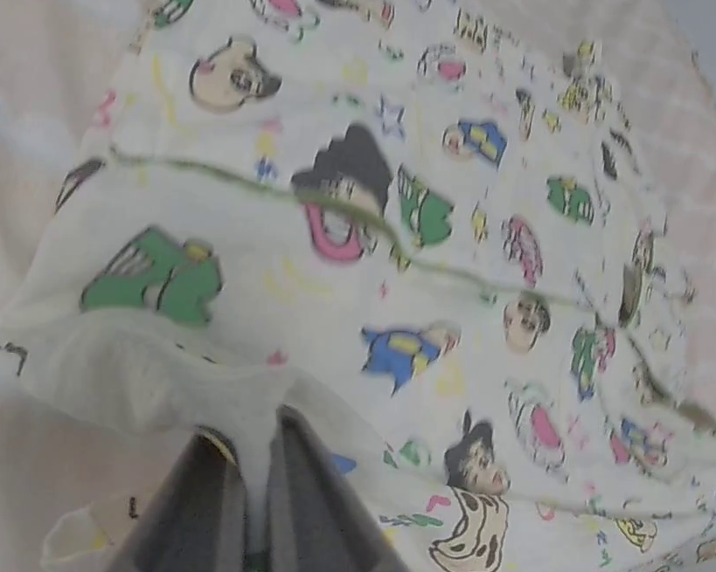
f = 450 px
The surface at column 54, row 220 from the surface at column 14, row 313, distance in m?
Answer:
My estimate is 0.035m.
Please report the distance between the lens and the surface at column 54, row 220. (in m)
Answer:
It's 0.129m away.
I need to know if the surface at column 11, row 478 is closer than 0.3m to the camera.
Answer:
Yes
Depth to the surface at column 29, row 444, please. (in m)
Answer:
Roughly 0.117m from the viewpoint.
Work out whether the surface at column 630, row 170 or the surface at column 469, row 248 is the more distant one.
Answer:
The surface at column 630, row 170, by depth.
In this picture, how far from the camera is the surface at column 14, row 313 in m?
Answer:
Looks like 0.115m.
Need depth of the surface at column 568, row 44 from the camera. (in m)
Answer:
I'd estimate 0.504m.
what is distance between the surface at column 11, row 478 and the surface at column 568, row 44
(in m)
Answer:
Approximately 0.645m.
